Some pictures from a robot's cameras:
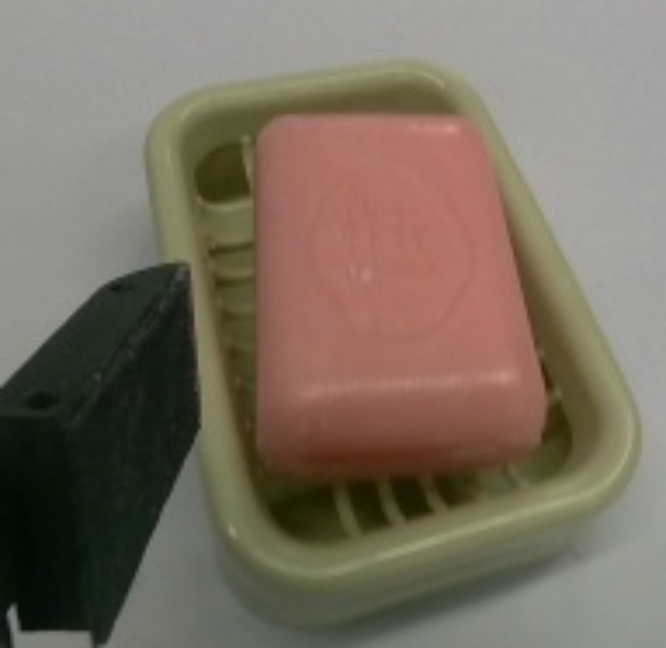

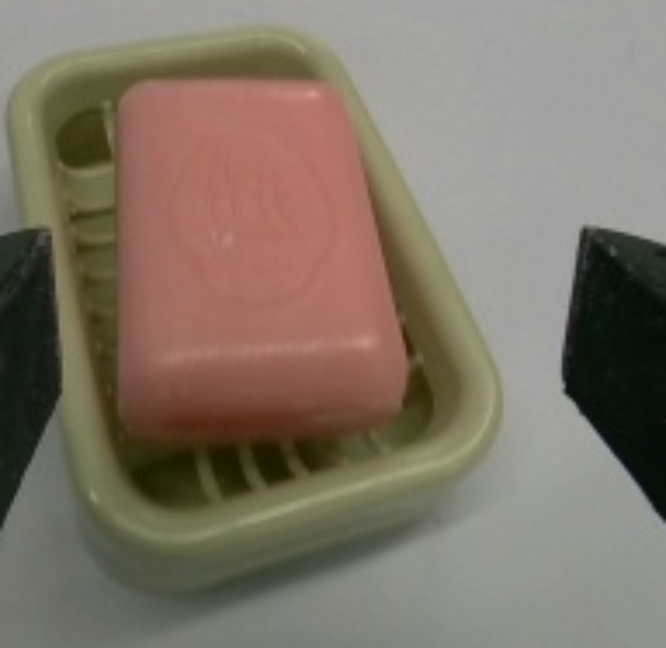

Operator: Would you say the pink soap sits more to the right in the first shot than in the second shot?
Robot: yes
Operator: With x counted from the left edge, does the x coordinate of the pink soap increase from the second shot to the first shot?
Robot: yes
